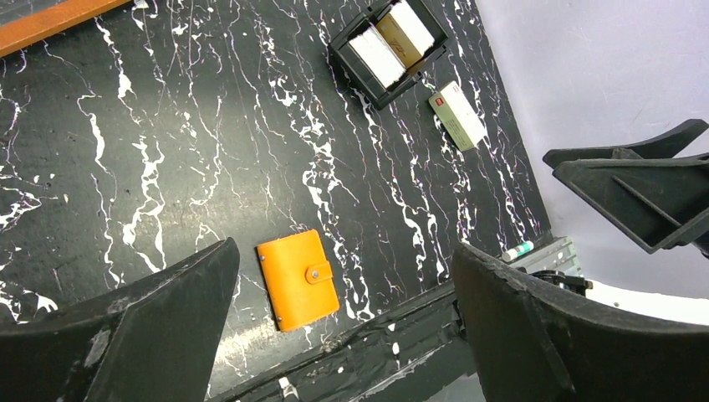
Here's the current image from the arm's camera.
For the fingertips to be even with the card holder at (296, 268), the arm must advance 13.4 centimeters.
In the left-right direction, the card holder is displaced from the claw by 5.9 centimeters to the left.
